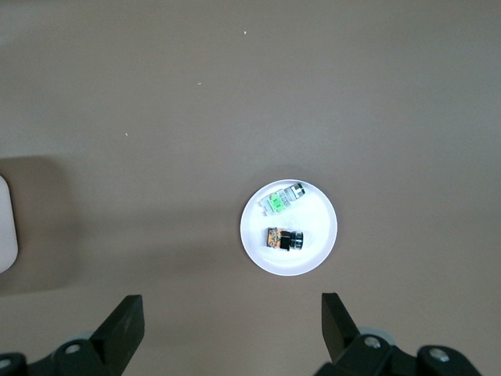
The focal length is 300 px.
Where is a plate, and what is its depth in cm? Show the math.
Location: (310, 215)
Endpoints: (240, 227), (337, 227)
Size in pixels = 337 - 240 = 97 px
True size ≈ 18.5 cm
Depth = focal length × true size / size in pixels = 300 × 18.5 / 97 = 57.2 cm
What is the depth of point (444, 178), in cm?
59.6
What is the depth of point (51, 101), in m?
0.562
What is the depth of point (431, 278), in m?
0.607
